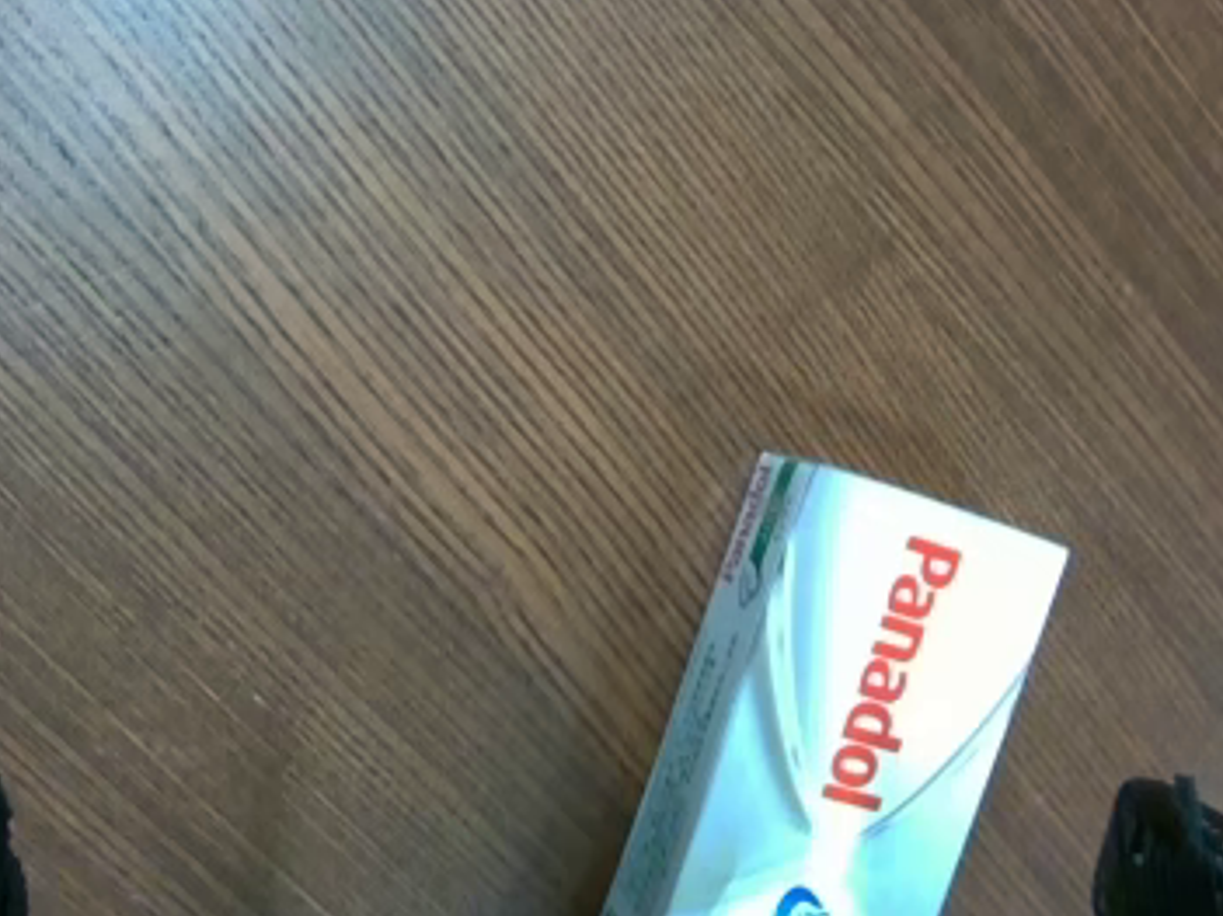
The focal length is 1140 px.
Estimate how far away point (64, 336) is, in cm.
18.6
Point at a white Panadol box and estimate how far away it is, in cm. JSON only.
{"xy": [883, 590], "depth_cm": 19.0}
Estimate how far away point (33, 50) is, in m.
0.18
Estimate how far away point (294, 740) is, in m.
0.20
